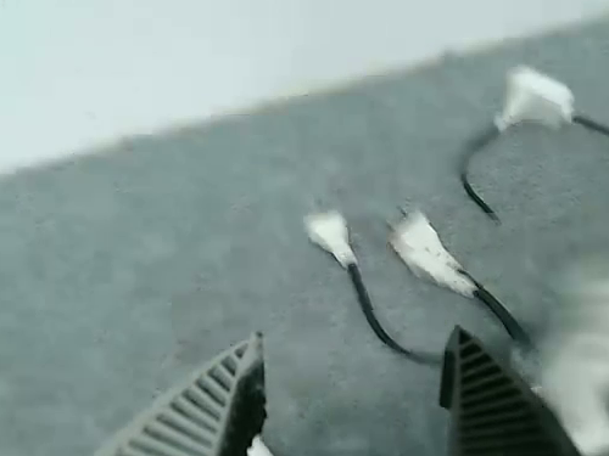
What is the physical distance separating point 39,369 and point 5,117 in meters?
0.197

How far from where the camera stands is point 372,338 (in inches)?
10.67

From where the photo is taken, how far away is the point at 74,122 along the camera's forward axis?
0.416 metres

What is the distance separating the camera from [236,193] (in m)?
0.373

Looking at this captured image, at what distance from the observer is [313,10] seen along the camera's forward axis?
46.4 cm

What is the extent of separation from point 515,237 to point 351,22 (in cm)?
26.7

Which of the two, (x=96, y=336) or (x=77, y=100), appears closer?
(x=96, y=336)

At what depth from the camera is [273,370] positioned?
26.3 cm

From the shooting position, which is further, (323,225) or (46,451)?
(323,225)

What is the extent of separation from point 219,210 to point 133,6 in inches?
6.23

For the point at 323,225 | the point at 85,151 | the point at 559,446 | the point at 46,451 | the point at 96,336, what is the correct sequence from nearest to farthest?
the point at 559,446 < the point at 46,451 < the point at 96,336 < the point at 323,225 < the point at 85,151

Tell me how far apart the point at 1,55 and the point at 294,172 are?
20.2 centimetres

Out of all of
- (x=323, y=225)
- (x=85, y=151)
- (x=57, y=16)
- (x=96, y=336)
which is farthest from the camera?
(x=85, y=151)

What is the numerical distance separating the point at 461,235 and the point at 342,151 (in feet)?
0.386

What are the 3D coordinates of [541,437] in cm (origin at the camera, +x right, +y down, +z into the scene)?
(3.8, 3.3, 8.5)

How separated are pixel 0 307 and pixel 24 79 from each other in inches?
6.32

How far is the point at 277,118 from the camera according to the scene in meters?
0.442

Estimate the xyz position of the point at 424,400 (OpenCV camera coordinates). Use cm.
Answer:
(5.4, 7.8, 24.3)

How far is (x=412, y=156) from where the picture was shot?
0.386 m

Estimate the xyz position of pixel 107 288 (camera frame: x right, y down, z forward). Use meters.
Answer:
(-0.112, 0.035, 0.317)

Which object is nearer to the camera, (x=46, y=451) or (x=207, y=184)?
(x=46, y=451)

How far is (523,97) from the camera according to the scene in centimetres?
41.9

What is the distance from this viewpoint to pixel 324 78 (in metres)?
0.488
